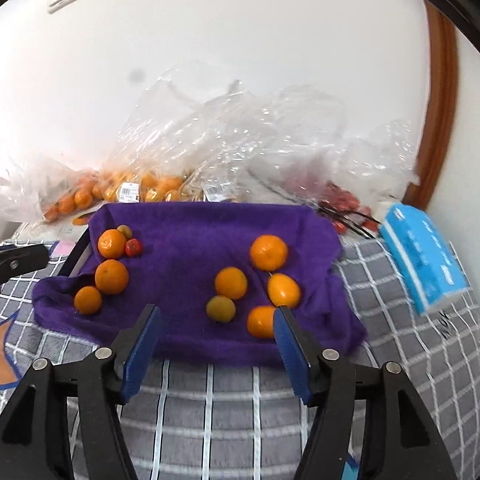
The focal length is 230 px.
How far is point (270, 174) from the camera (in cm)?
30.2
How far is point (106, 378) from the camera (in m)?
0.063
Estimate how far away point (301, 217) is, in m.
0.297
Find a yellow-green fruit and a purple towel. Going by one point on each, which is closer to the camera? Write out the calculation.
Yellow-green fruit: at (221, 309), depth ≈ 21.5 cm
Purple towel: at (198, 229), depth ≈ 32.3 cm
Depths: 21.5 < 32.3
Answer: yellow-green fruit
